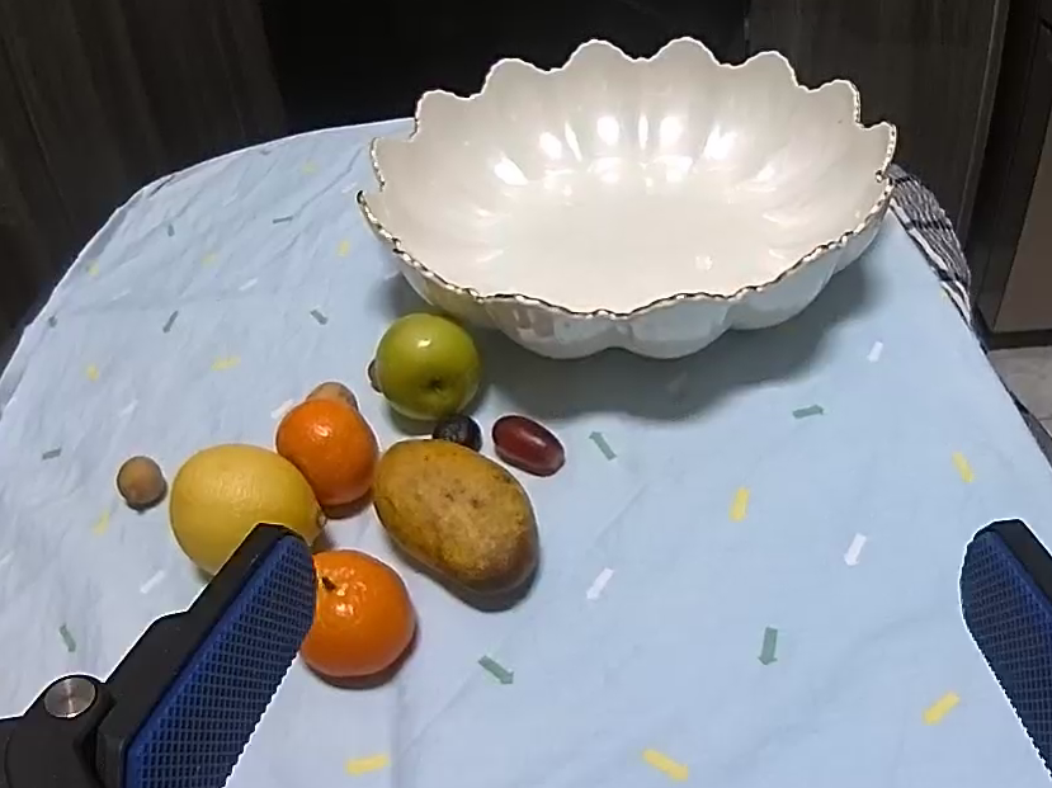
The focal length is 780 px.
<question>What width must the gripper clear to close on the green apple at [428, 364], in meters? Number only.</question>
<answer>0.05</answer>
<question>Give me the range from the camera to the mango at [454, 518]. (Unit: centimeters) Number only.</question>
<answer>27</answer>
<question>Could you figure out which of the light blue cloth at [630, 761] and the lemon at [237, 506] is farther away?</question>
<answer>lemon</answer>
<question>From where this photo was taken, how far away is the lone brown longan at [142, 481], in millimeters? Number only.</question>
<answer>299</answer>
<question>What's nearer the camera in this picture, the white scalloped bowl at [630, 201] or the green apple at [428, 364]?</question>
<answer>green apple</answer>
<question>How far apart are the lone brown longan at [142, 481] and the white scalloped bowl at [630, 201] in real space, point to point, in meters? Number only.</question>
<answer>0.32</answer>
